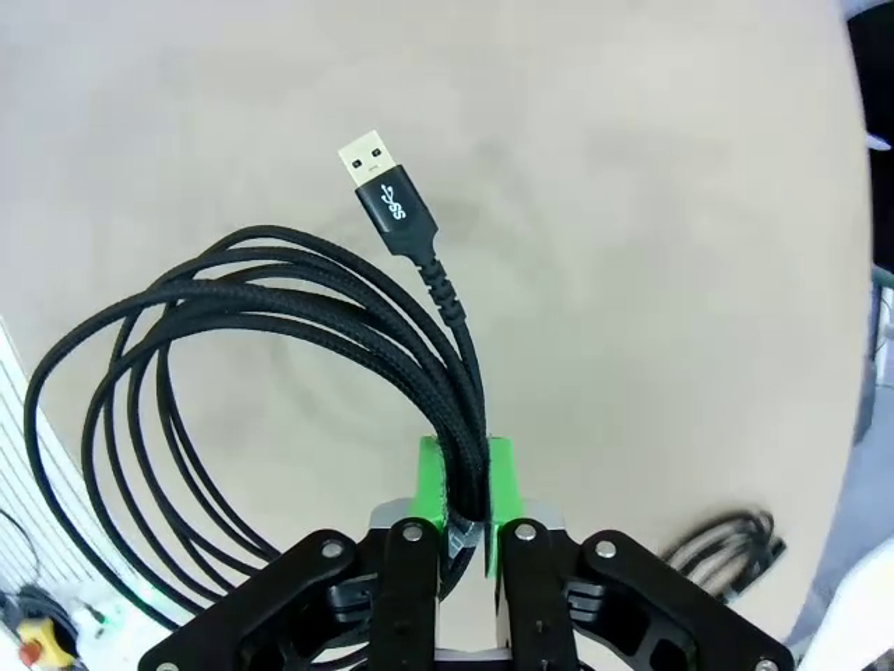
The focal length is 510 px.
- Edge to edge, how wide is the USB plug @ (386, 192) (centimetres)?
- 1.4 cm.
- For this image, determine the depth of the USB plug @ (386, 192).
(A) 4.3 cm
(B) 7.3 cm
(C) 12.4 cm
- (C)
